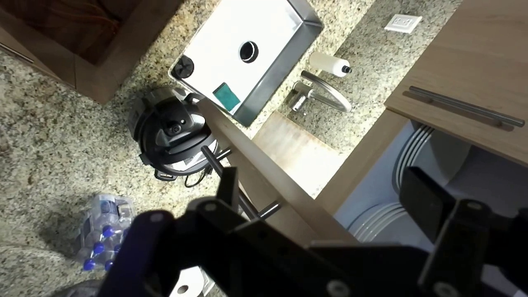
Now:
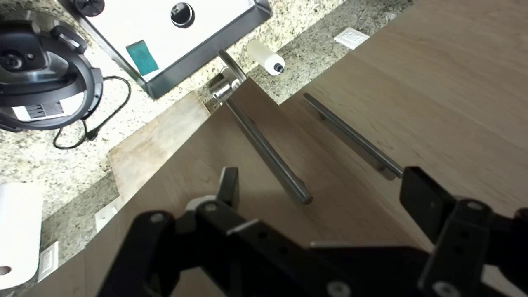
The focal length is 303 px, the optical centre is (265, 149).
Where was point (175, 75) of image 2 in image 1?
[256, 102]
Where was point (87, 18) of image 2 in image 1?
[183, 79]
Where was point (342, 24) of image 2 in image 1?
[387, 13]
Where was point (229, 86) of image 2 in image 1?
[305, 97]
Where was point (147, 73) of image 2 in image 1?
[232, 108]
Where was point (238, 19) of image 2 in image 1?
[292, 39]
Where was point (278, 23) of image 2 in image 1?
[330, 31]
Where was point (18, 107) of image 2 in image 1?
[180, 161]
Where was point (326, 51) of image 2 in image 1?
[382, 41]
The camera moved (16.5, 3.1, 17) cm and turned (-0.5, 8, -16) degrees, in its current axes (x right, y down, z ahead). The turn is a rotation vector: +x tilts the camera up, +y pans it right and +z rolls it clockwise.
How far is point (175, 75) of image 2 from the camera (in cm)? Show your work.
Match in image 1: (256, 102)
Lens distortion: small
Without the rotation = (256, 102) rotated by (0.5, -8, 16) degrees = (228, 92)
Disparity in x = 228 − 175 = 53 px
Pixels from centre = 228 − 265 = -37 px
Depth = (focal length × move right − pixels from centre × move ahead) / disparity = (303 × 16.5 − (-37) × 17) / 53 = (4999.5 − (-629)) / 53 = 5628.5 / 53 = 106.2 cm
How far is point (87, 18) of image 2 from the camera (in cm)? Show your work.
Match in image 1: (183, 79)
Lens distortion: small
Without the rotation = (183, 79) rotated by (0.5, -8, 16) degrees = (160, 46)
Disparity in x = 160 − 87 = 73 px
Pixels from centre = 160 − 265 = -105 px
Depth = (focal length × move right − pixels from centre × move ahead) / disparity = (303 × 16.5 − (-105) × 17) / 73 = (4999.5 − (-1785)) / 73 = 6784.5 / 73 = 92.9 cm
